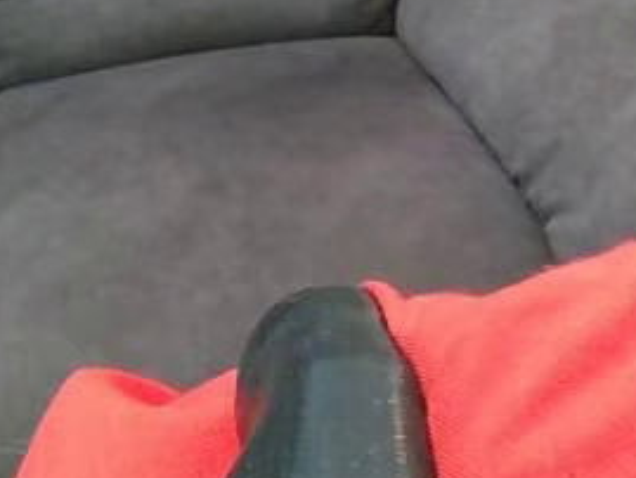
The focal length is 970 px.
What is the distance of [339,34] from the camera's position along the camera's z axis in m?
1.02

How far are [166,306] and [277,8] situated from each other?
17.40 inches

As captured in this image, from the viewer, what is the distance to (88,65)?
1.02m

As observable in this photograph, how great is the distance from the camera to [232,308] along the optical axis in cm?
66.2

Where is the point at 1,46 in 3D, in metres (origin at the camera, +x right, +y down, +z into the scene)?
(-0.331, -0.201, 1.014)

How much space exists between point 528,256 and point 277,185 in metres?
0.20

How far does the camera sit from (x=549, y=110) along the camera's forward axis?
71.3cm

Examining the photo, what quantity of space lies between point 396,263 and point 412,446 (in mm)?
618

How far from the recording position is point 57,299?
2.240ft

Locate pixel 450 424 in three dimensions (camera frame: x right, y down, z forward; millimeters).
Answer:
(9, 13, 67)

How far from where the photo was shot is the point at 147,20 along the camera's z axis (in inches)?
39.26

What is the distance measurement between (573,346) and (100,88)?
3.029 feet

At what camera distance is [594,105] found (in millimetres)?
674

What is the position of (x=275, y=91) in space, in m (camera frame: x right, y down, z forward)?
(-0.040, -0.136, 0.888)

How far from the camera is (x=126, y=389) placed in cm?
11.1

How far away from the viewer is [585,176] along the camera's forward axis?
0.65 m

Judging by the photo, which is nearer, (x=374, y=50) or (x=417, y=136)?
(x=417, y=136)

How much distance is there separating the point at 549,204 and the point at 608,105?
79 millimetres

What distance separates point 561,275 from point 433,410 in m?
0.02
